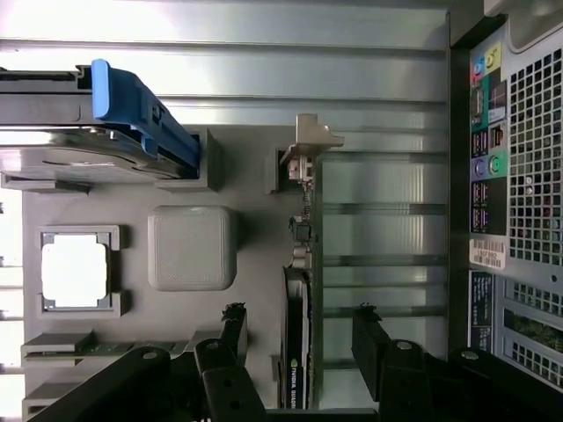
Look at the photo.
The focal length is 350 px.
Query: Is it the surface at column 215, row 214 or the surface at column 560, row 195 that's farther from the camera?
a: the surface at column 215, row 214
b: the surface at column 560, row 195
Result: b
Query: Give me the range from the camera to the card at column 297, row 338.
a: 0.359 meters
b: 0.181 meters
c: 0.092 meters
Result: b
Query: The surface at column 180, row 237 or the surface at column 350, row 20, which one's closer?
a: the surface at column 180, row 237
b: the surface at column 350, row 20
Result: a
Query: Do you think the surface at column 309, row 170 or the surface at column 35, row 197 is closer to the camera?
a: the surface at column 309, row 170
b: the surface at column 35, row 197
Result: a
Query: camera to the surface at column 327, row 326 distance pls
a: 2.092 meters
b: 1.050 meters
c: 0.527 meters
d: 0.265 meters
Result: d
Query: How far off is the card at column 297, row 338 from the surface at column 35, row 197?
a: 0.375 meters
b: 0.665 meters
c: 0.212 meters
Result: c
